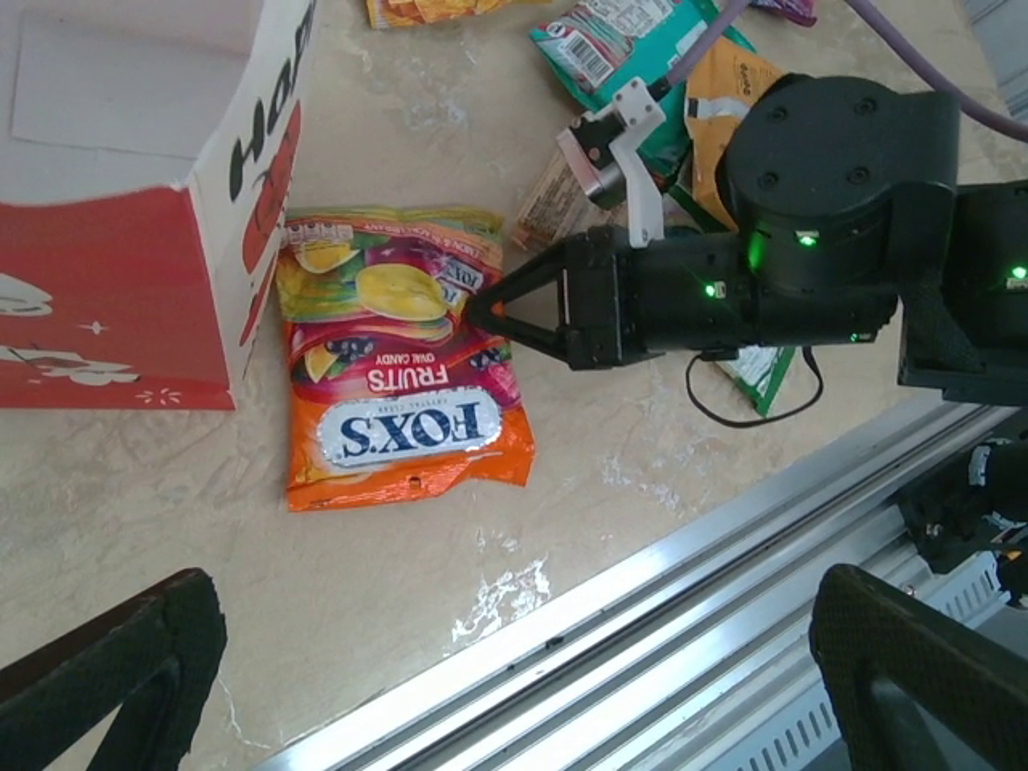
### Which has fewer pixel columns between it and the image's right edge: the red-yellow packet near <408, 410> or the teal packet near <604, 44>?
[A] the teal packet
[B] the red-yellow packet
[A]

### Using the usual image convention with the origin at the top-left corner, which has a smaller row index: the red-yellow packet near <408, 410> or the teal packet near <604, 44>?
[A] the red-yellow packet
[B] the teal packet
[B]

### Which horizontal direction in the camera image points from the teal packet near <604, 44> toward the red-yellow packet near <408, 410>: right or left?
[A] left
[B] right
[A]

